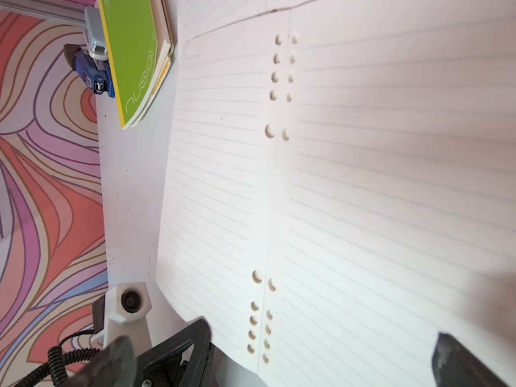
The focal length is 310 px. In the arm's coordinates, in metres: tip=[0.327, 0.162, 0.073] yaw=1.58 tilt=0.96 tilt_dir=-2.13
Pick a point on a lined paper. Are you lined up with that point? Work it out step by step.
Lined paper: at (456, 151)
Spot straight below the gripper: (391, 305)
Error right in the picture ≈ 0.027 m
Error up in the picture ≈ 0.060 m
Picture right, in the arm's axes = (cos(yaw), sin(yaw)) = (cos(1.58), sin(1.58)) = (-0.009, 1.000)
Picture up, in the arm's axes = (-sin(yaw), cos(yaw)) = (-1.000, -0.009)
Move = error right · picture right + error up · picture up = 0.027 · (-0.009, 1.000) + 0.060 · (-1.000, -0.009) = (-0.060, 0.026) m
Goal = tip + move = (0.327, 0.162) + (-0.060, 0.026) = (0.267, 0.188) m
Distance to move = √((-0.060)² + 0.026²) = 0.065 m
Lined up (within 0.02 m)? 0.065 ≥ 0.02, so no
